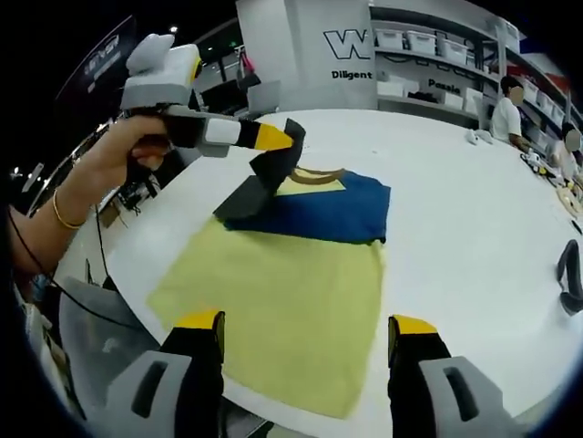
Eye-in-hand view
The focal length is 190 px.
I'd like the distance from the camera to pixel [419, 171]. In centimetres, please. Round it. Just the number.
40
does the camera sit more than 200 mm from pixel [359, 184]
yes
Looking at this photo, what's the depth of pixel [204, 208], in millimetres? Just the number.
420
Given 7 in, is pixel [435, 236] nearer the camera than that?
no
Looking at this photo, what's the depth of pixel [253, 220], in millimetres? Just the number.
350
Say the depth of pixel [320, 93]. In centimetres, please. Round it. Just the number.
97
